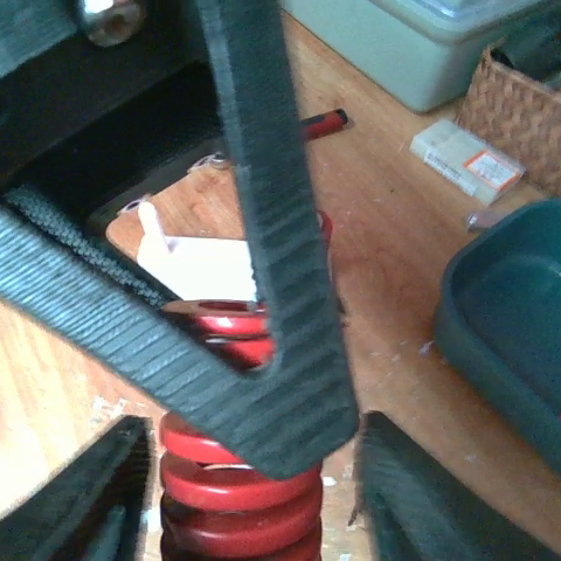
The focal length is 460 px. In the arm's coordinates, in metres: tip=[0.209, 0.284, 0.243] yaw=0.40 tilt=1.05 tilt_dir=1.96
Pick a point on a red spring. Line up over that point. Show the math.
Red spring: pixel (223, 511)
Going straight down, the gripper lands at: (256, 434)
Offset right in the image ≈ -0.004 m
Offset up in the image ≈ -0.017 m
Image right, in the arm's axes = (cos(yaw), sin(yaw)) = (cos(0.40), sin(0.40)) = (0.921, 0.389)
Image up, in the arm's axes = (-sin(yaw), cos(yaw)) = (-0.389, 0.921)
Move = offset right · image right + offset up · image up = -0.004 · (0.921, 0.389) + (-0.017) · (-0.389, 0.921) = (0.003, -0.017) m
Target = tip + move = (0.209, 0.284) + (0.003, -0.017) = (0.212, 0.267) m
Distance to move = √(0.003² + (-0.017)²) = 0.017 m
Lined up to begin with (within 0.02 m)? 0.017 < 0.02, so yes
